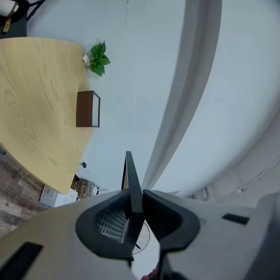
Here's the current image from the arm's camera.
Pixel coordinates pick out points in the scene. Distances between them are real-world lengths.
pixel (163, 204)–pixel (112, 92) distance: 2.5 feet
pixel (146, 169) observed depth: 4.8 feet
depth of pixel (103, 164): 4.2 feet
which nearer pixel (106, 80) or pixel (204, 196): pixel (106, 80)
